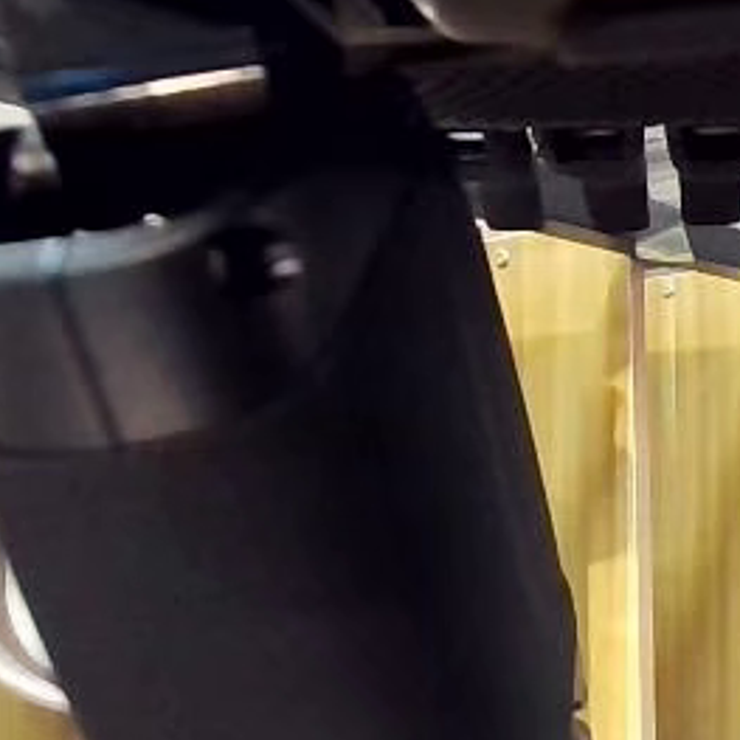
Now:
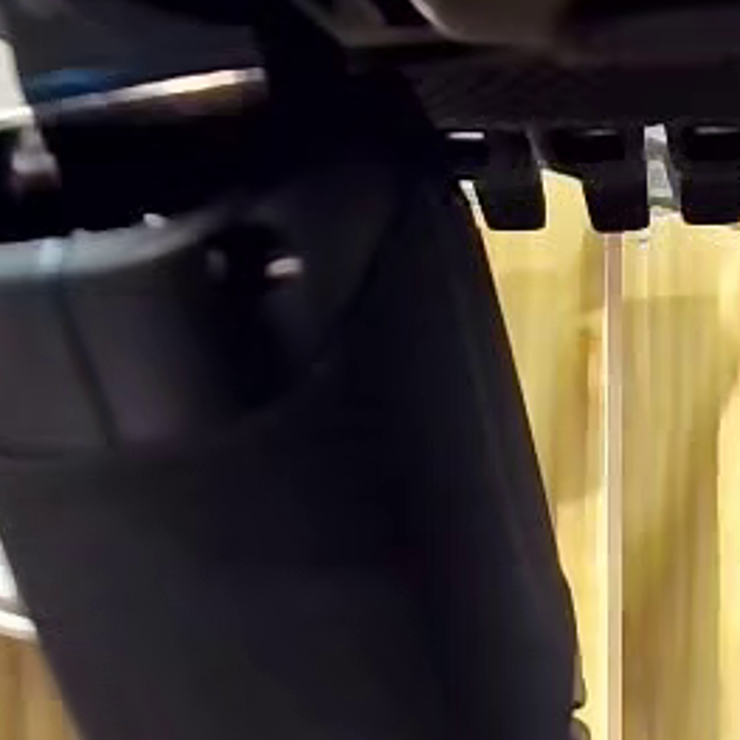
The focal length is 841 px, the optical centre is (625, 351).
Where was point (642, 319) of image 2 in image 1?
[668, 372]
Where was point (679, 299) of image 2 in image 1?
[704, 352]
